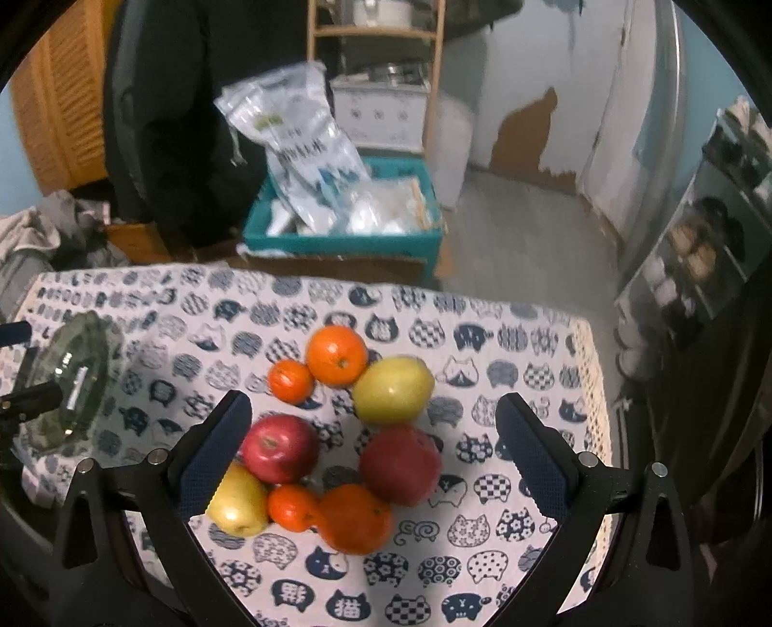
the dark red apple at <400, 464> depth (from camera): 0.213 metres
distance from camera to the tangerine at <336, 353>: 0.282 metres
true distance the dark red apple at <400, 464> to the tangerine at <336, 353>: 0.120 metres
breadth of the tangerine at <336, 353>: 0.061 metres
